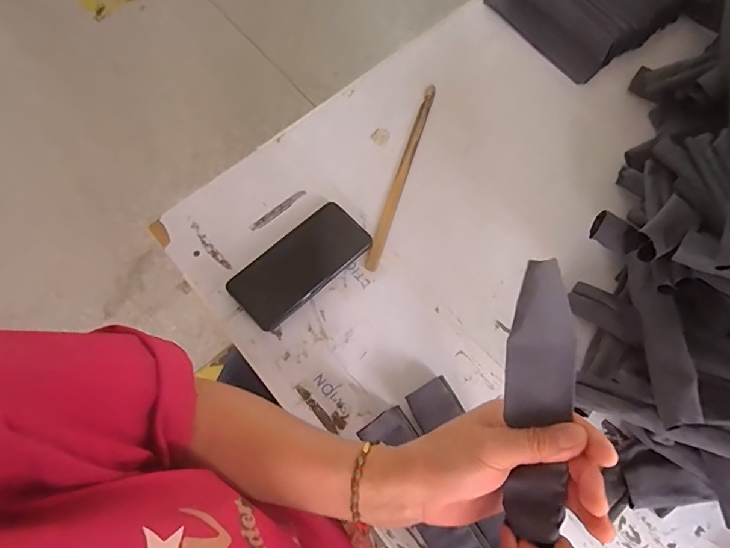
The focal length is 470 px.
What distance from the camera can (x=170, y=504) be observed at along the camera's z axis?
10.13 inches

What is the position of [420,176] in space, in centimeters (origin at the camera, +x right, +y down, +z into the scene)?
(7.1, -12.0, 60.3)

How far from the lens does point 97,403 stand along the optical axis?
0.29 metres

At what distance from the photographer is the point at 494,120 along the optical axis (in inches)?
24.63

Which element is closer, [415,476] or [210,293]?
[415,476]

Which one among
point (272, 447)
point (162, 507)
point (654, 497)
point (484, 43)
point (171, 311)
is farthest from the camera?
point (171, 311)

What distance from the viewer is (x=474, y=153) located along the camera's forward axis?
61.3cm

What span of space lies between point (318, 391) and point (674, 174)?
1.469 ft

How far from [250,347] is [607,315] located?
1.306 feet

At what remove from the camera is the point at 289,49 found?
206.7 centimetres

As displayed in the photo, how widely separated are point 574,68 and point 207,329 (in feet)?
3.76

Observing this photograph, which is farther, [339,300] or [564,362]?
[339,300]

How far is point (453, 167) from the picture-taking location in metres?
0.61

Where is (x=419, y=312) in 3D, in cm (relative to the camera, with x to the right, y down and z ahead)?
(6.4, 4.6, 54.0)

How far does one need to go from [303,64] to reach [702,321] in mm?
1959

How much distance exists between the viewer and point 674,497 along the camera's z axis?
431 mm

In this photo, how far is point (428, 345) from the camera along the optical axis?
1.717ft

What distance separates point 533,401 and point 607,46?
1.752ft

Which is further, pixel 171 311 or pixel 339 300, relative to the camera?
pixel 171 311

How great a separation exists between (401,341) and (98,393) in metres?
0.31

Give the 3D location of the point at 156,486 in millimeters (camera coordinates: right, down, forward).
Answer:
(-119, 123, 268)

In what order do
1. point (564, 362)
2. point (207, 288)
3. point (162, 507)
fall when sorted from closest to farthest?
1. point (162, 507)
2. point (564, 362)
3. point (207, 288)

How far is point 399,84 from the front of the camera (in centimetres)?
65.4
